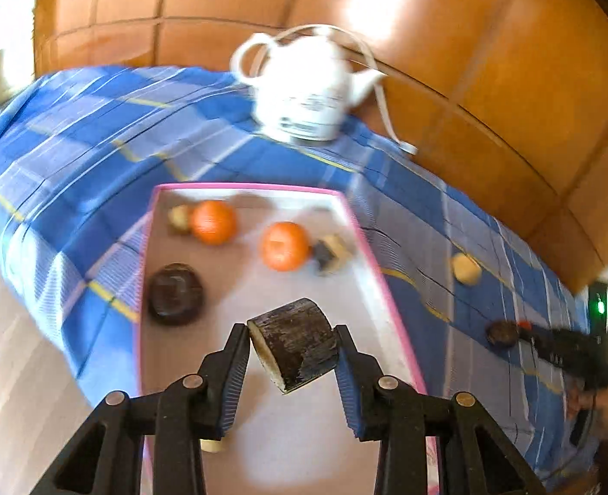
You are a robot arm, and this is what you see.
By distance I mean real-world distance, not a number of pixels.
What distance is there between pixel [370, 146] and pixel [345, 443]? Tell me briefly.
About 19.1 inches apart.
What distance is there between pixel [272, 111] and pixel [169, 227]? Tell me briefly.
About 9.9 inches apart.
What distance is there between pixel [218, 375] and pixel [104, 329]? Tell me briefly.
About 5.8 inches apart.
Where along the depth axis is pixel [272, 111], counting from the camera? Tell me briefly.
14.4 inches, roughly.
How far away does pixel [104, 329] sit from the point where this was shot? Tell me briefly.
6.0 inches or so.
